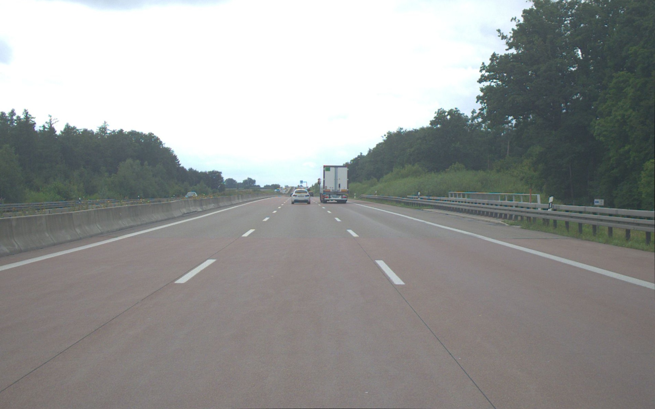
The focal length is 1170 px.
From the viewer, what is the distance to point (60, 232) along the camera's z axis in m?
30.7

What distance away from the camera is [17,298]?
15.9 metres

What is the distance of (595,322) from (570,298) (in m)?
2.89

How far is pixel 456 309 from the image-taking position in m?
14.7

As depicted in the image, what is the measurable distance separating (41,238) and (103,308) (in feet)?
47.0

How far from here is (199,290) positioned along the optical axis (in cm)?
1731

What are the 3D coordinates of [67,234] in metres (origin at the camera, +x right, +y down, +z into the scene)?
(-6.86, 0.90, 31.12)

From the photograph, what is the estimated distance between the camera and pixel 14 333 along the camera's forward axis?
473 inches

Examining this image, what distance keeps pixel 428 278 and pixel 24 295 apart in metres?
6.85

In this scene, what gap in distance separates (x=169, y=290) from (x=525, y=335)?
21.8 ft

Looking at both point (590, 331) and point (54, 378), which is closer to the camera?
point (54, 378)

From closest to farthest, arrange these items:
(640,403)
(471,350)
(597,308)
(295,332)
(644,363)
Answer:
1. (640,403)
2. (644,363)
3. (471,350)
4. (295,332)
5. (597,308)

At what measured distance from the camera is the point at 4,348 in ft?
36.3

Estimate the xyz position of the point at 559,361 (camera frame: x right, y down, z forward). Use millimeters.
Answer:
(2094, 1427, 10436)

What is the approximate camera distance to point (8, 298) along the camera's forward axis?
15.8m

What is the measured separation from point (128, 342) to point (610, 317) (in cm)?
586

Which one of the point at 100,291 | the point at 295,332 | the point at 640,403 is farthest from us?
the point at 100,291

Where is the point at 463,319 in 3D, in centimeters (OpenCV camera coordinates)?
(162, 139, 1372)

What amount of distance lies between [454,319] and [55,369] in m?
5.50

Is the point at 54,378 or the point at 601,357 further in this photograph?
the point at 601,357

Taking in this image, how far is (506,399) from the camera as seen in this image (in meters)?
8.55

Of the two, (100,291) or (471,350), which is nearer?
(471,350)

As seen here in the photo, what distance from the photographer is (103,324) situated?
42.5 ft
